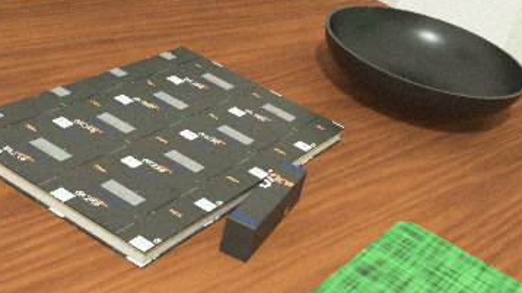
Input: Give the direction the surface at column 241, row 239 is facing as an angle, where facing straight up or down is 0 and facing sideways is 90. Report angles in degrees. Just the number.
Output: 90
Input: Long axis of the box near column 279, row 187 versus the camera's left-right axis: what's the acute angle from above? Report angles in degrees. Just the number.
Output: 66
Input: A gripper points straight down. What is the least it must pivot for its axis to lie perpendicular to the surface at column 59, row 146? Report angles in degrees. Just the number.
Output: 0
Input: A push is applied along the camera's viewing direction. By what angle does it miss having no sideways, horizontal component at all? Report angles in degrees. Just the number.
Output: 62
